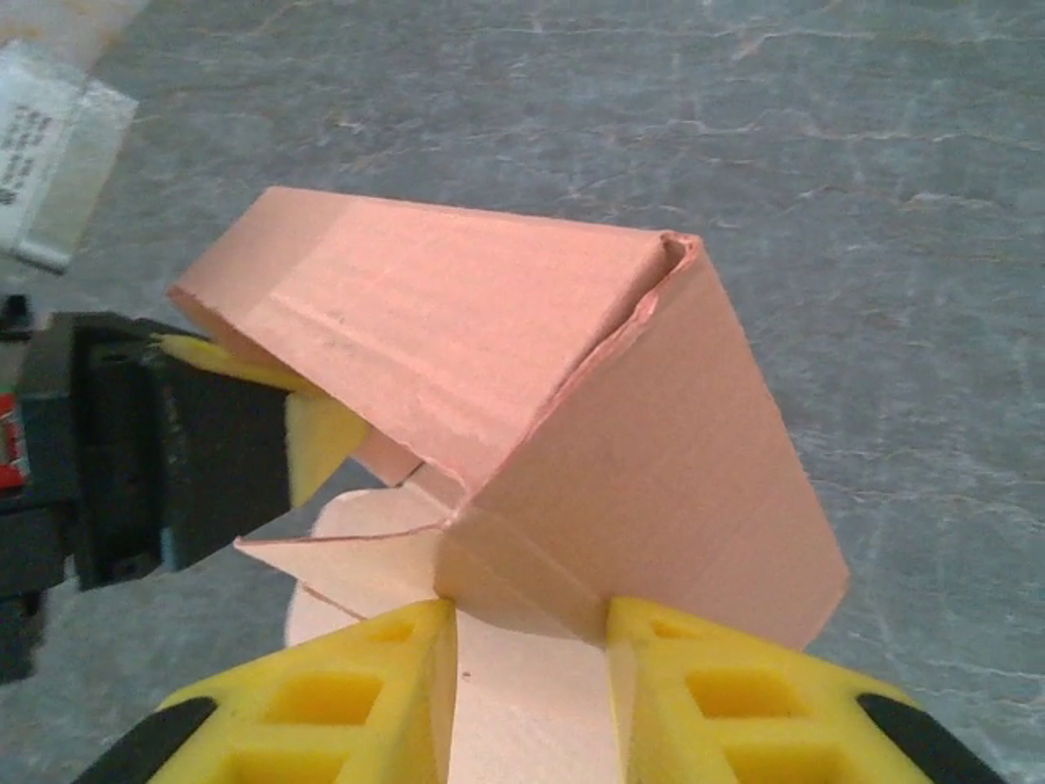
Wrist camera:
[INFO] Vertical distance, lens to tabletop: 11.4 in
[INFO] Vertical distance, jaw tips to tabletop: 7.6 in
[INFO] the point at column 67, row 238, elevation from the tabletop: 7.9 in
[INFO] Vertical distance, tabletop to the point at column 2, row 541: 7.4 in
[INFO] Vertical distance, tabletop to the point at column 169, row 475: 6.3 in
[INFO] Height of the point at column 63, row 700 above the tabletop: 0.0 in
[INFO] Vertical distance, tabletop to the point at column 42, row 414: 7.7 in
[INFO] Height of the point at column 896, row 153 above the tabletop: 0.0 in
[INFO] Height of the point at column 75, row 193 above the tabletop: 8.0 in
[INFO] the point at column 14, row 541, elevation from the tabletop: 7.3 in
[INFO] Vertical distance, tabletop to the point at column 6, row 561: 7.3 in
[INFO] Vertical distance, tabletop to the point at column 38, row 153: 8.3 in
